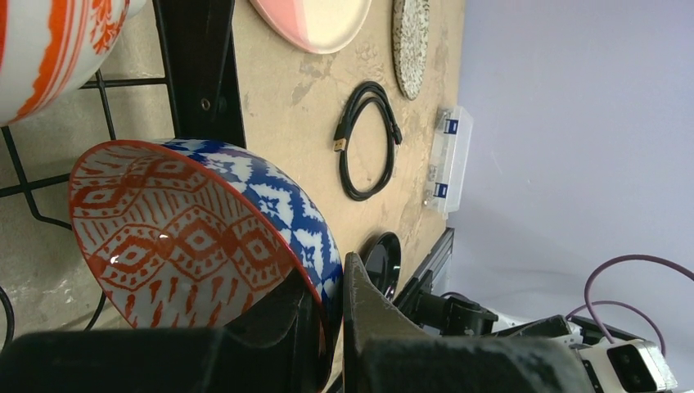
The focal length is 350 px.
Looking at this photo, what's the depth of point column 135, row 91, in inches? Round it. 7 inches or so.
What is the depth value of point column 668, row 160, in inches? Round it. It's 27 inches away.
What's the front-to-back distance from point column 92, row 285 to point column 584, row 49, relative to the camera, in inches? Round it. By about 20 inches.
